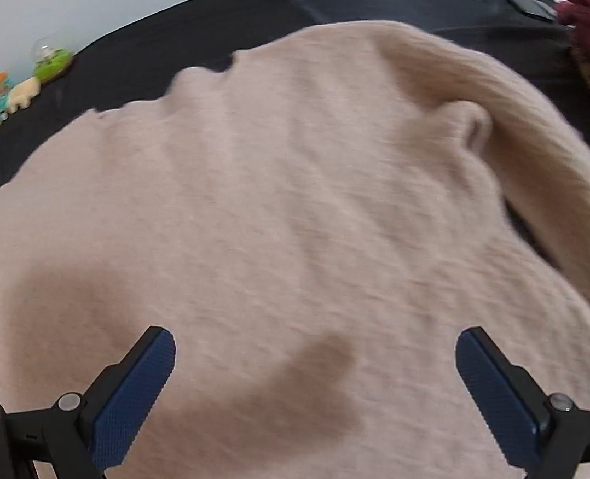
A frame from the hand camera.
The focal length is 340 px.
When the point at (113, 89) and the point at (196, 79) are compared by camera distance, the farther is the point at (113, 89).
In camera coordinates, the point at (203, 240) has a depth of 19.5 cm.
The distance separating the point at (175, 27) and the point at (464, 152) is roughly 40.9 cm.
The point at (158, 243) has a depth from the camera of 19.7 cm.
For the point at (175, 27) versus the point at (464, 152), the deeper object is the point at (175, 27).
Measured from the camera, the point at (443, 370) is 14.4 cm away.
The point at (158, 243) and the point at (443, 370) sit about 17.5 cm from each other.
